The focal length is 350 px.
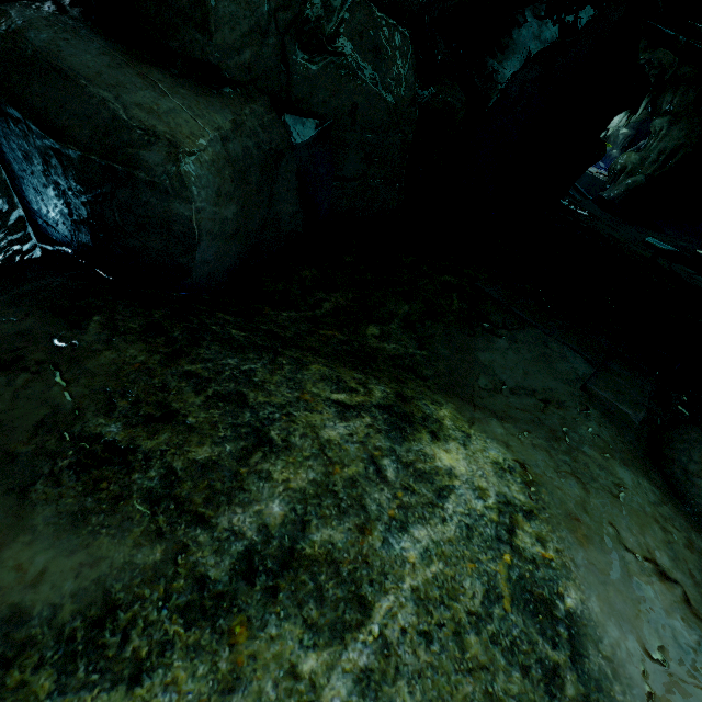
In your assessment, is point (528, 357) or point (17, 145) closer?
point (17, 145)

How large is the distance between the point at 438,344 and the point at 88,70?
3750 millimetres

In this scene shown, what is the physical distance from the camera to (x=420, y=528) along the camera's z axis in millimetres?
1940

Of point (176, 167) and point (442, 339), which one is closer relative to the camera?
point (176, 167)

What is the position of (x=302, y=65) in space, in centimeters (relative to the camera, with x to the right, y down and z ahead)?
(-51, -297, 365)

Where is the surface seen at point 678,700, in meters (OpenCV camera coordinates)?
(1.54, 1.65, 1.66)

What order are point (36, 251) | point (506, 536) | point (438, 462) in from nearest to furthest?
point (506, 536)
point (438, 462)
point (36, 251)

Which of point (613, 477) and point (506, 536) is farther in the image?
point (613, 477)

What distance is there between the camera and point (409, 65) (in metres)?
4.25

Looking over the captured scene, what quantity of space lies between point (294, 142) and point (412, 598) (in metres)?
4.29

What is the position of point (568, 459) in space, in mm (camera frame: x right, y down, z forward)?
(1719, 853, 2771)

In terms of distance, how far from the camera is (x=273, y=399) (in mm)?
2383

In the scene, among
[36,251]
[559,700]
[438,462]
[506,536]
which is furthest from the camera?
[36,251]

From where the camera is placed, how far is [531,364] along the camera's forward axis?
3861 mm

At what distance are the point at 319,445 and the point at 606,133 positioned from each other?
159 ft

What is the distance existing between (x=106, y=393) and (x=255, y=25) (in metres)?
3.35

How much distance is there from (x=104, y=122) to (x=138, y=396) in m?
1.99

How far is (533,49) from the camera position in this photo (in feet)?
20.8

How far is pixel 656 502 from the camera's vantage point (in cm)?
263

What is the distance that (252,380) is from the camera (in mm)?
2506

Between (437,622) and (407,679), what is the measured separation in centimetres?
26

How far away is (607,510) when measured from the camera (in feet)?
7.89

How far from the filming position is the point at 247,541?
1688 mm
